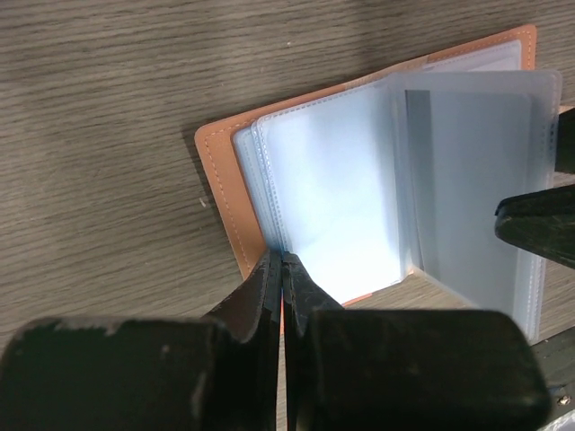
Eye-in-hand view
Estimate the distance between the camera and pixel column 487, row 131. I need it in millimetres. Just the number. -> 109
Estimate the distance between the camera and pixel column 212, row 171. I need it in millimetres. Just the number. -> 130
Estimate the distance between the camera and pixel column 215, row 196. I need it in millimetres. Just the number. -> 134
